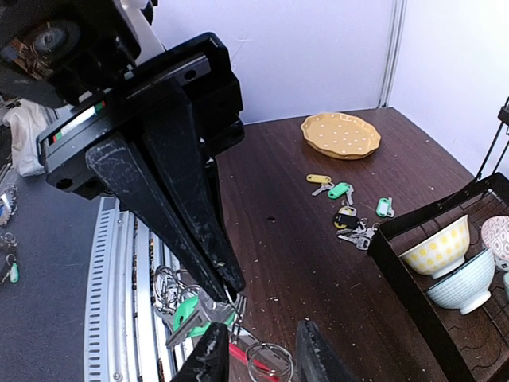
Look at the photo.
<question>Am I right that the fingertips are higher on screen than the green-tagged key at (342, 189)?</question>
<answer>no</answer>
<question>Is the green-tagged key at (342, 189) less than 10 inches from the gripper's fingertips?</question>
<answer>no</answer>
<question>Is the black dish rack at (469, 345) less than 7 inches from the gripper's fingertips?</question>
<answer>no</answer>
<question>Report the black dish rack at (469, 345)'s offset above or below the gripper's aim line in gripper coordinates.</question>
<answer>down: 8.2 inches</answer>
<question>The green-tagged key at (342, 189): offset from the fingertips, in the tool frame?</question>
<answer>right: 6.3 inches; down: 4.4 inches; forward: 15.6 inches</answer>
